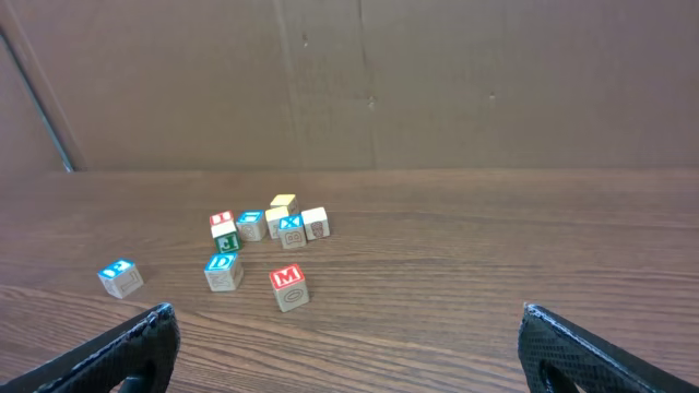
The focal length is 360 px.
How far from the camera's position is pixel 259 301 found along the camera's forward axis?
1.226 feet

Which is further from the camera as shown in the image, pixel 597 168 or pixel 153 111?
pixel 153 111

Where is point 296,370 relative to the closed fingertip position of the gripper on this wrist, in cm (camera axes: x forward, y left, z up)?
(19.8, 4.1, -11.1)

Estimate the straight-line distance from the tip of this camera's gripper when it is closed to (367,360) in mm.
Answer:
224

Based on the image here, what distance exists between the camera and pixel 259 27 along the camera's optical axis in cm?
60.0

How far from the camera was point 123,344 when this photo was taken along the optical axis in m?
0.07

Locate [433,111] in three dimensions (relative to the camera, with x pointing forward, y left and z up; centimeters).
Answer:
(57.4, -14.1, 13.5)

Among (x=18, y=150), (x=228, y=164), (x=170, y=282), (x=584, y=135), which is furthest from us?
(x=18, y=150)

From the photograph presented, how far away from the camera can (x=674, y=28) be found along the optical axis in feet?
1.44

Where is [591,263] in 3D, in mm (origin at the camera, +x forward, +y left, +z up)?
(359, -251, -70)

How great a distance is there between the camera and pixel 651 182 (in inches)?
18.90

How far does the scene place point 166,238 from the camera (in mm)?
522

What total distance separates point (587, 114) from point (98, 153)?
1041mm

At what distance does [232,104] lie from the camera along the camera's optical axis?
0.69 m

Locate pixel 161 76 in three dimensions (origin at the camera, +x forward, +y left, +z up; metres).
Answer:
(0.712, 0.375, 0.239)

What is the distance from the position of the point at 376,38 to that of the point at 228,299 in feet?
1.42

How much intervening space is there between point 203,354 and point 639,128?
2.037 ft

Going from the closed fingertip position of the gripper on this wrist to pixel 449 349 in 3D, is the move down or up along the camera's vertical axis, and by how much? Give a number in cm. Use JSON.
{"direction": "down", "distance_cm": 9.3}

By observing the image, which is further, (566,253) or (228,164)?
(228,164)

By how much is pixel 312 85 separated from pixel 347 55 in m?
0.08

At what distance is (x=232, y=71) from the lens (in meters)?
0.65

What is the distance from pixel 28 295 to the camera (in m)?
0.44

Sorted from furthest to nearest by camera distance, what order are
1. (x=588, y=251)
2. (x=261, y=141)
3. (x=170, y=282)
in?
(x=261, y=141) > (x=170, y=282) > (x=588, y=251)

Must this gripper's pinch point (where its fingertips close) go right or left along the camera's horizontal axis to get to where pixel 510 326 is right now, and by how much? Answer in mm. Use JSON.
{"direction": "right", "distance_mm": 142}

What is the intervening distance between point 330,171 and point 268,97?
179 millimetres

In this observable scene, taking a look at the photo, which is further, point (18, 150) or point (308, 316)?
point (18, 150)

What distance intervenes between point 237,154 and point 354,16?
0.36 meters
